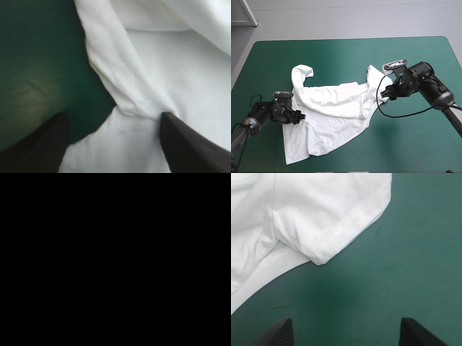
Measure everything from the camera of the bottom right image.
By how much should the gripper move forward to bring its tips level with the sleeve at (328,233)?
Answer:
About 15.3 cm along the axis.
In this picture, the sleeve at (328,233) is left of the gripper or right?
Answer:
Left, judging by the image.
